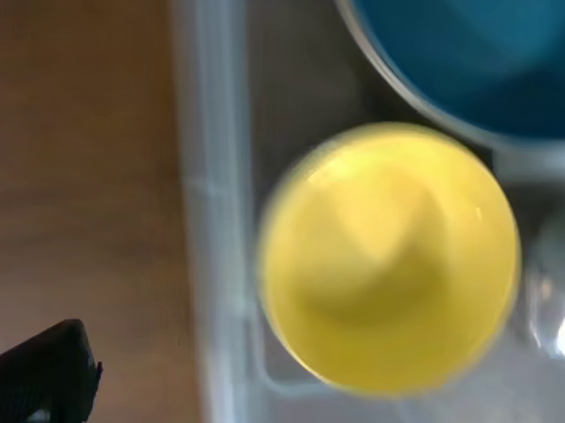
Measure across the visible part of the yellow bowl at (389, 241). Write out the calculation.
Actual size ≈ 12.2 cm
Edge pixels: (261, 265), (518, 254)
Apparent size = √((518 − 261)² + (265 − 254)²) = 257 px
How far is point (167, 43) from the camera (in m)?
0.266
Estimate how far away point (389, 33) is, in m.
0.249
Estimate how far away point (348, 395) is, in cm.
30.2
